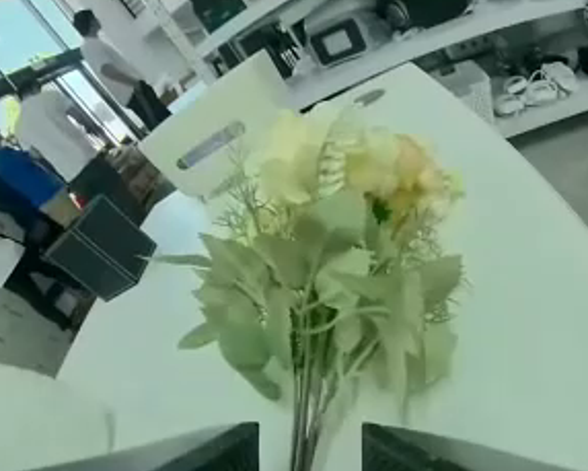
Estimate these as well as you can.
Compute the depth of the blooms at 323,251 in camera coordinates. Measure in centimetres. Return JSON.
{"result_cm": 12}
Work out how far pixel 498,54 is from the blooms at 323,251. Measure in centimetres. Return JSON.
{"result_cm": 188}
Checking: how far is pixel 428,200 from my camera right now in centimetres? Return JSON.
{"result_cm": 18}
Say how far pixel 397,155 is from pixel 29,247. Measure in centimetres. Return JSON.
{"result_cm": 361}
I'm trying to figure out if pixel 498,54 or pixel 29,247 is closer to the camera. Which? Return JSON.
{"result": "pixel 498,54"}
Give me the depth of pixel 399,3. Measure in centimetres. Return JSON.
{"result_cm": 104}
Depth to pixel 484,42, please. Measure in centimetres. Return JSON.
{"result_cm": 134}
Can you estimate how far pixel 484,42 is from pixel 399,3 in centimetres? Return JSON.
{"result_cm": 65}
